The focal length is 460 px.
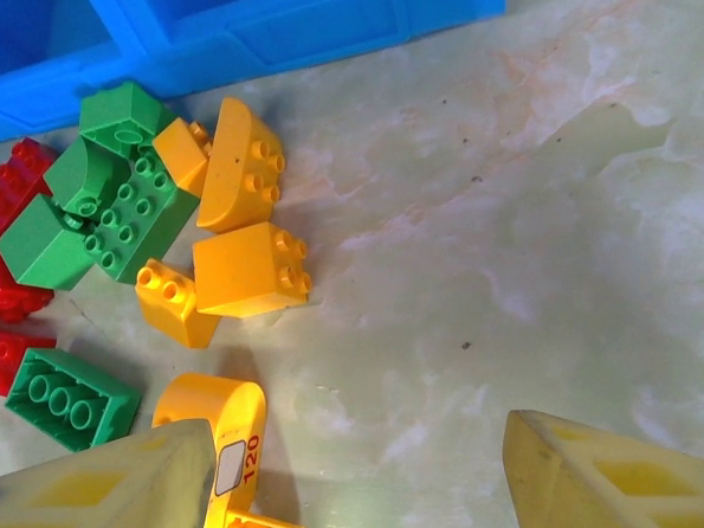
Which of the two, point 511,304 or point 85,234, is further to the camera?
point 85,234

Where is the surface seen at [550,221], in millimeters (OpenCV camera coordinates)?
(81, -17, 188)

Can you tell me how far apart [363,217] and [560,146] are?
9.0 centimetres

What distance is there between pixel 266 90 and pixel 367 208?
92 mm

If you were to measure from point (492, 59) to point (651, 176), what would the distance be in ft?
0.28

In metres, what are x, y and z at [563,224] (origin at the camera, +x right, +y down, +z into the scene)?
(0.086, -0.016, 0.187)

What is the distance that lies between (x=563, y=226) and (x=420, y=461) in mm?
111

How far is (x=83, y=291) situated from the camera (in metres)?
0.26

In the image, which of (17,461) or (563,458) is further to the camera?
(17,461)

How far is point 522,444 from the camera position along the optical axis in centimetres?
8.5

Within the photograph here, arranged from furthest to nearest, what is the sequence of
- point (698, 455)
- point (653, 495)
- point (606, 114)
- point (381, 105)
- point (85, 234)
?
point (85, 234)
point (381, 105)
point (606, 114)
point (698, 455)
point (653, 495)

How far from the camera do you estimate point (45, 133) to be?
296 millimetres

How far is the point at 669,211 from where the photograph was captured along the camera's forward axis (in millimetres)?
175

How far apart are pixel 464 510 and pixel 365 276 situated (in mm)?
102

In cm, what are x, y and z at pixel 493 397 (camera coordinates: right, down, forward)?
(5.6, 5.3, 18.3)

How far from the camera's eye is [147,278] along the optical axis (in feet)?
0.69

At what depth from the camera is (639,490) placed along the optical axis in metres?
0.07

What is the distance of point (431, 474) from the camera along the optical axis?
0.605 feet

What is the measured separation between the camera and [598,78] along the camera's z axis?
19.3 cm

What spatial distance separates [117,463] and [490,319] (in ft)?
0.49

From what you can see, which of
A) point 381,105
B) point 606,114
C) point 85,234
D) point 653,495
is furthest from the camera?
point 85,234

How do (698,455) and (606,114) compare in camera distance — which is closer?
(698,455)

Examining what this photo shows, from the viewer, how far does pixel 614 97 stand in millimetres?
190
